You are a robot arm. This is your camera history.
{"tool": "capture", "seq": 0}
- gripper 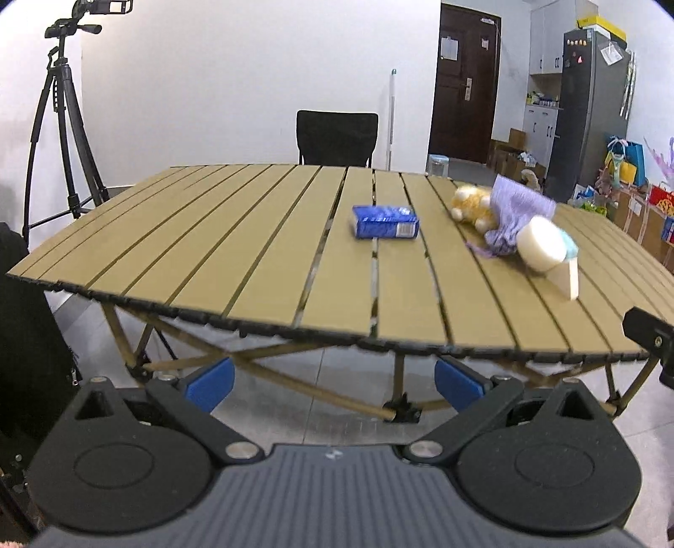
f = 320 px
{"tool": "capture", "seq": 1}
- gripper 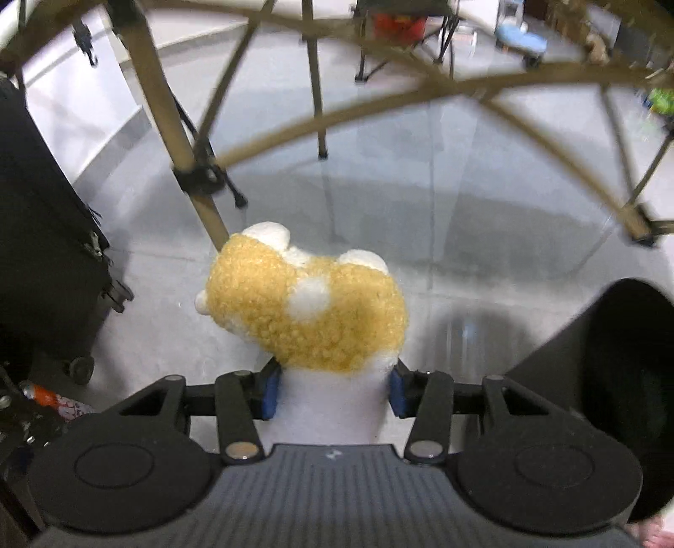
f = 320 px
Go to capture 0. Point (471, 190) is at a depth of 40 cm.
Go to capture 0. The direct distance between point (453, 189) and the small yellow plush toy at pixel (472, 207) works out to 22 cm.
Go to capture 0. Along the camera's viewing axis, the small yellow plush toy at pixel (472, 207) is 40 cm out.
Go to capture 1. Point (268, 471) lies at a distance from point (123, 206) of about 87 cm.
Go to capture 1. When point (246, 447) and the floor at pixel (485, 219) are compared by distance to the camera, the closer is point (246, 447).
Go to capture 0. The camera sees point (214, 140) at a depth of 177 cm.
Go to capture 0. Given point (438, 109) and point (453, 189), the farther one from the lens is point (438, 109).
